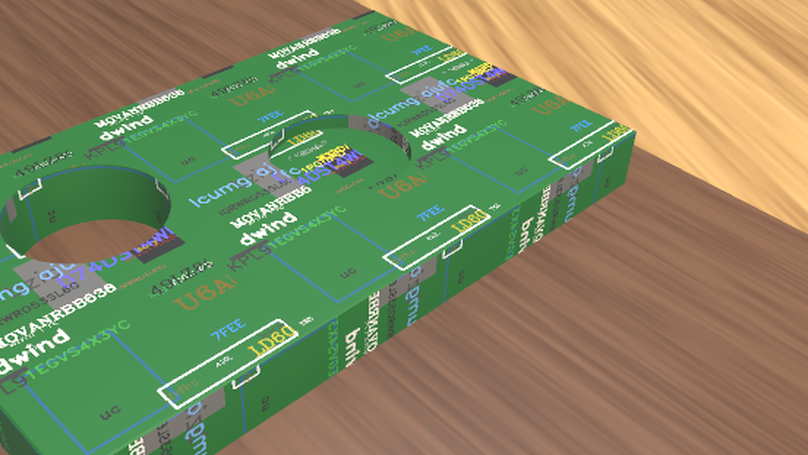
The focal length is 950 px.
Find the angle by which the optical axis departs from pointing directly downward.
53 deg.
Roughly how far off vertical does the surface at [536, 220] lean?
0 deg.
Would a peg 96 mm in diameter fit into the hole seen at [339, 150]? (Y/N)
N.
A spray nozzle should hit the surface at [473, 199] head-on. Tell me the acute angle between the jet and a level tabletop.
90 deg.
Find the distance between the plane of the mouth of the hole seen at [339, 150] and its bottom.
5 mm.
